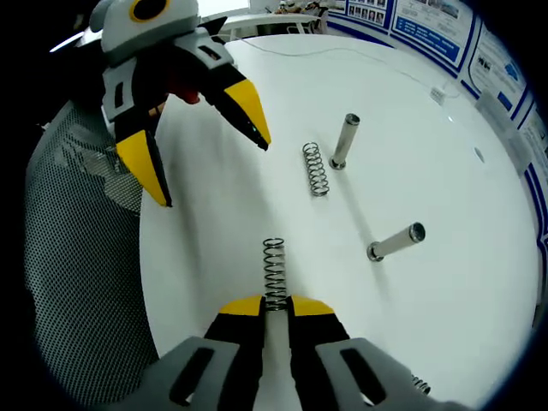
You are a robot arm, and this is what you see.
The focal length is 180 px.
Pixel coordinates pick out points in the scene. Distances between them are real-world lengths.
- Euclidean distance the spot at 265,289 to the spot at 244,200: 0.075 metres
- the spot at 291,75 farther than the spot at 244,200 by: 0.092 metres
- nearest to cam (the spot at 328,180|the spot at 339,111): the spot at 328,180
